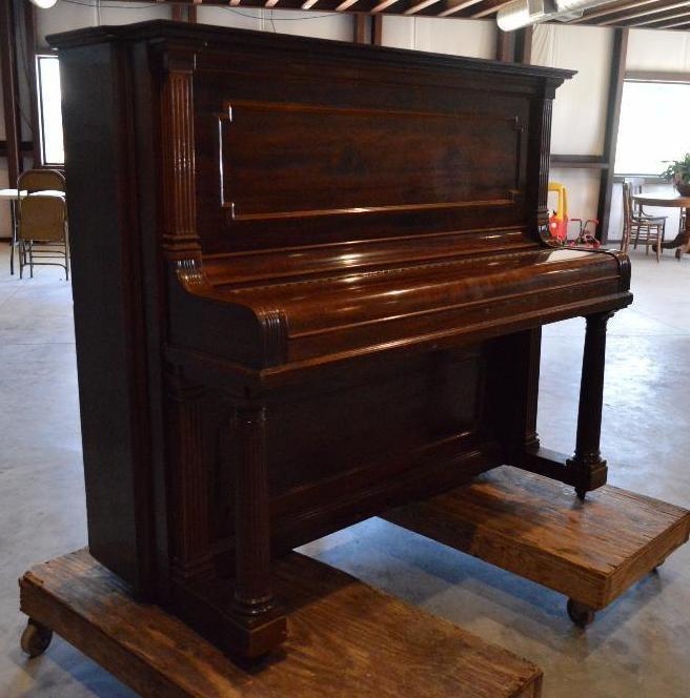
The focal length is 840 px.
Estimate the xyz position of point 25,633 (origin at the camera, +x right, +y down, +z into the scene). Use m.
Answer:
(-0.76, 0.68, 2.00)

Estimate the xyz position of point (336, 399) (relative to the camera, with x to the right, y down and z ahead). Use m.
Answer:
(-0.02, 0.13, 2.16)

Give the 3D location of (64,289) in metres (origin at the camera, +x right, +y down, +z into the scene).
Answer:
(-2.29, -0.49, 6.84)

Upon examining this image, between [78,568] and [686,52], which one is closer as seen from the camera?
[78,568]

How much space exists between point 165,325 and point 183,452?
0.28 metres

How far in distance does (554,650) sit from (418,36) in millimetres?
8739

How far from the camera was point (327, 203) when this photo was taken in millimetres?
1953

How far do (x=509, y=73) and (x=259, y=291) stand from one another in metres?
1.13

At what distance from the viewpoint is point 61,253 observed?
845 centimetres

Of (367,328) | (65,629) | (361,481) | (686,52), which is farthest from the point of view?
(686,52)

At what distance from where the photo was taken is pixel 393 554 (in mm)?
2561

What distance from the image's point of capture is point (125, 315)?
5.63 ft

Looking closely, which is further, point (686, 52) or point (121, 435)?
point (686, 52)

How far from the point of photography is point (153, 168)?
5.28 feet

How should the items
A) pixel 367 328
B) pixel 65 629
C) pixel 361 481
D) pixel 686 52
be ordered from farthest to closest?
pixel 686 52, pixel 361 481, pixel 65 629, pixel 367 328

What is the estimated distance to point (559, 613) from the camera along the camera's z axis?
7.40ft

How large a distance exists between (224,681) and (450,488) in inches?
45.4

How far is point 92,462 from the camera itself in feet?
6.38

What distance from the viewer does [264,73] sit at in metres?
1.74

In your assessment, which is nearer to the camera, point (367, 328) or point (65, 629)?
point (367, 328)

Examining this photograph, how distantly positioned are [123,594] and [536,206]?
1588 millimetres

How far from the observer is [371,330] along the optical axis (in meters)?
1.61

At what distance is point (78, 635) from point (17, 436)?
180 centimetres
